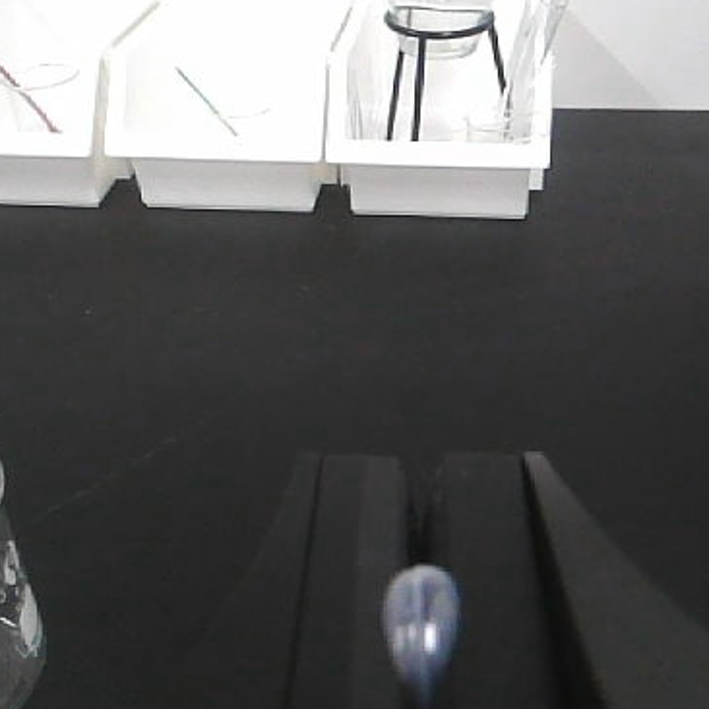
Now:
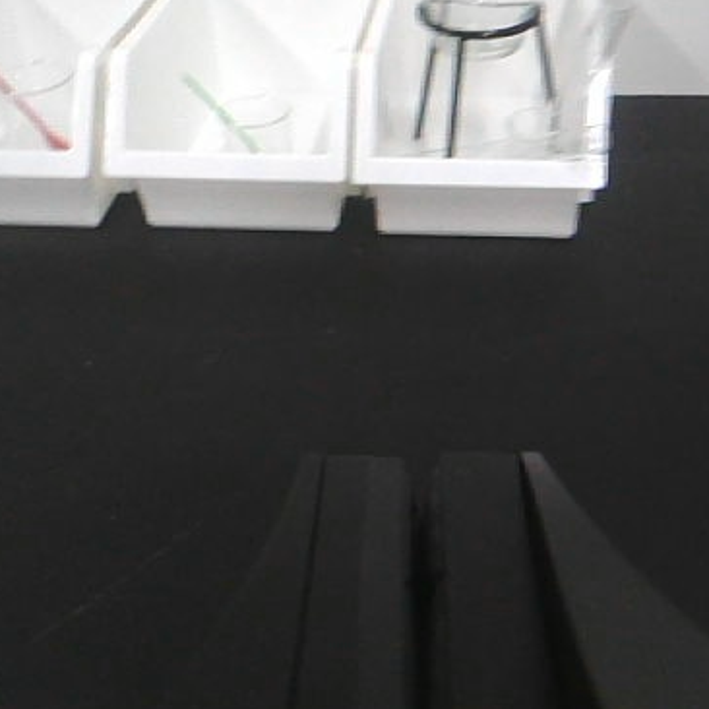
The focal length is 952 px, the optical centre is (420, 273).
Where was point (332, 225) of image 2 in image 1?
[309, 207]
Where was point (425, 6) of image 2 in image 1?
[391, 13]
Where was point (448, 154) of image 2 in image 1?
[412, 139]
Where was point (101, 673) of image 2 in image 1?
[93, 540]
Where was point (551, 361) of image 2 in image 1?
[498, 312]
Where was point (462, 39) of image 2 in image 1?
[423, 40]
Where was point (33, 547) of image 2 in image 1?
[35, 448]
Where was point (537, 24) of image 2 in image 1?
[490, 29]
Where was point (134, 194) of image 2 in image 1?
[131, 180]
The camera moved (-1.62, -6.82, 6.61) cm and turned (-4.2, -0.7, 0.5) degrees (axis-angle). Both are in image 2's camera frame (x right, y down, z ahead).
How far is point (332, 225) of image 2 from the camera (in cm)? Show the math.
Match in image 1: (309, 207)
Lens distortion: small
Without the rotation = (309, 207) rotated by (4.2, 0.7, -0.5) degrees = (319, 137)
Shift in y = 137 - 225 = -88 px
Pixels from centre = 137 - 273 = -136 px
Depth = (focal length * move down - pixels from centre * move ahead) / shift = (952 * (-6.82) - (-136) * 6.61) / (-88) = (-6492.64 - (-898.96)) / (-88) = -5593.68 / (-88) = 63.6 cm
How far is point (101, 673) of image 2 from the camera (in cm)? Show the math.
Match in image 1: (93, 540)
Lens distortion: small
Without the rotation = (93, 540) rotated by (4.2, 0.7, -0.5) degrees = (114, 468)
Shift in y = 468 - 673 = -205 px
Pixels from centre = 468 - 273 = 195 px
Depth = (focal length * move down - pixels from centre * move ahead) / shift = (952 * (-6.82) - 195 * 6.61) / (-205) = (-6492.64 - 1288.95) / (-205) = -7781.59 / (-205) = 38.0 cm
